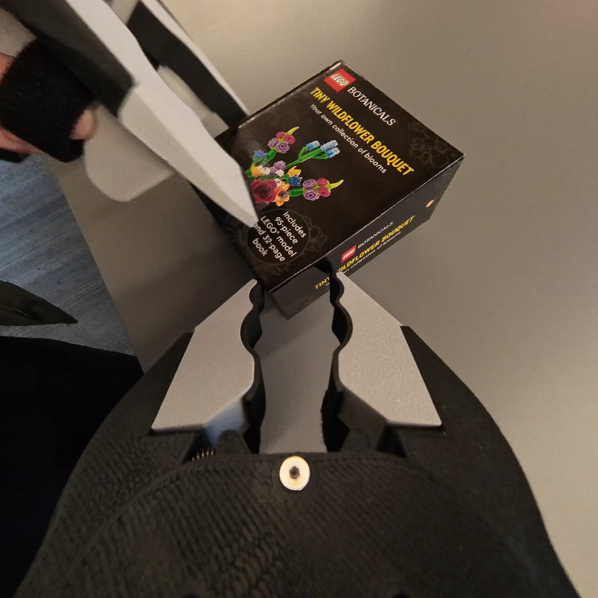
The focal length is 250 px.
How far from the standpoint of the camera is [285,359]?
188 mm

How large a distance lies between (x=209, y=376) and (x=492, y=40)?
1.263 feet

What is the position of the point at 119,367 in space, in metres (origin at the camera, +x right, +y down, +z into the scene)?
(-0.202, 0.078, 0.282)

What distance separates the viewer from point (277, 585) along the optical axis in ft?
0.124

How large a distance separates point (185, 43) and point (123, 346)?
1.076m

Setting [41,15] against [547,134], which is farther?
[547,134]

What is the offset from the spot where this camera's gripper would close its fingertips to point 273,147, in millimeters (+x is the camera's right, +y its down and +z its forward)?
(-14, -80, 1)

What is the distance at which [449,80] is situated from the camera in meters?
0.235

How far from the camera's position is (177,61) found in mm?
141

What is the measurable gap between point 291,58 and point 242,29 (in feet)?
0.220

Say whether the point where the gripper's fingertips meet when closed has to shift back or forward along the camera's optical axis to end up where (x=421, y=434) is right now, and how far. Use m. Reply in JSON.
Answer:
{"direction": "back", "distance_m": 0.092}

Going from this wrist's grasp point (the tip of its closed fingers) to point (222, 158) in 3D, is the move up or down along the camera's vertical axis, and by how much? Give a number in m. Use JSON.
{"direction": "up", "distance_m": 0.048}

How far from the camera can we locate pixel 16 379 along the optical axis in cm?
20.3

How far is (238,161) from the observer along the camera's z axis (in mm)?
155

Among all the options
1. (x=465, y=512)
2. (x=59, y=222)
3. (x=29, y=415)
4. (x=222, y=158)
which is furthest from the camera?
(x=59, y=222)

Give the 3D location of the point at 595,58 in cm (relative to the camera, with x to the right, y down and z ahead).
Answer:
(27.5, -22.3, 23.3)

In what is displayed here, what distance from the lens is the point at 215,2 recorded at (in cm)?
27.2

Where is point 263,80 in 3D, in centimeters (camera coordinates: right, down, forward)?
(-3.5, -21.4, 24.6)

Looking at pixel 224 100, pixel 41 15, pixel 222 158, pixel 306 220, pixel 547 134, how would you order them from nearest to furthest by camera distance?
pixel 41 15, pixel 222 158, pixel 306 220, pixel 224 100, pixel 547 134

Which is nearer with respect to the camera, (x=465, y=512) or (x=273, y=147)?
(x=465, y=512)

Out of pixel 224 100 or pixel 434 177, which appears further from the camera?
pixel 224 100

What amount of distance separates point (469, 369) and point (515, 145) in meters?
0.198

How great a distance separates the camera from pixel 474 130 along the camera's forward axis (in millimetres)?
223

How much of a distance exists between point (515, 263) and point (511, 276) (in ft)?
0.037

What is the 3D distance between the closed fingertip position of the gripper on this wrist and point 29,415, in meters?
0.233

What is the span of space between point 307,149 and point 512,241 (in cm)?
17.7

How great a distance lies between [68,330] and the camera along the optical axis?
38.84 inches
